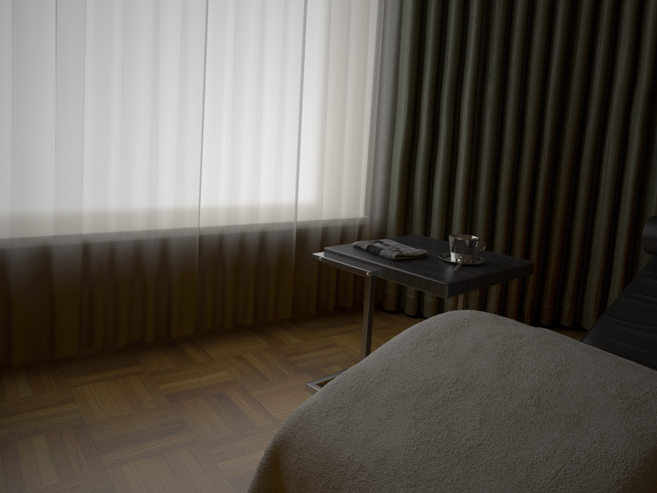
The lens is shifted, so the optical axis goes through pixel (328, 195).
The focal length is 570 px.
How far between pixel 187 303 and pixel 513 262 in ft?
4.26

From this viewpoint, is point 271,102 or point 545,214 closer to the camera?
point 271,102

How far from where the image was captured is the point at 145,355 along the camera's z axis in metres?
2.22

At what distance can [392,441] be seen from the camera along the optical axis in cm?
100

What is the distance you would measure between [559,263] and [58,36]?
93.0 inches

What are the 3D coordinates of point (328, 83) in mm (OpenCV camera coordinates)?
(1, -514, 2596)

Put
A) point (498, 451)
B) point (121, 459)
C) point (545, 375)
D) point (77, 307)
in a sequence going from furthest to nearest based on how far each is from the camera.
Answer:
point (77, 307)
point (121, 459)
point (545, 375)
point (498, 451)

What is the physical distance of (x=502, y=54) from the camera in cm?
261

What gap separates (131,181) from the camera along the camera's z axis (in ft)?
7.04

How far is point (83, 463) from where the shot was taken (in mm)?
1525

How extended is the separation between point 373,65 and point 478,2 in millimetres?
552

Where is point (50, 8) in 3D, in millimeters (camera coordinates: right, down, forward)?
(-954, -642, 1943)

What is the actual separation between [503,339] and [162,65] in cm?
161

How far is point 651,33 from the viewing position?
2495 mm

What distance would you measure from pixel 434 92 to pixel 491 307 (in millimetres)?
1067

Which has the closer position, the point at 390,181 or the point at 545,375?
the point at 545,375

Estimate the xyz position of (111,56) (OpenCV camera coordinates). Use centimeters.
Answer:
(-79, -50, 206)

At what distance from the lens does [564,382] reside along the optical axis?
1.03 meters

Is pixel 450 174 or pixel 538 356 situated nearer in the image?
pixel 538 356

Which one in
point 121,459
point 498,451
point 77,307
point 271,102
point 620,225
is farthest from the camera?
point 620,225

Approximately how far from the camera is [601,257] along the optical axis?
2.68 meters

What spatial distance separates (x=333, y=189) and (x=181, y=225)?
761 mm

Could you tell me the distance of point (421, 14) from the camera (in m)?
2.69
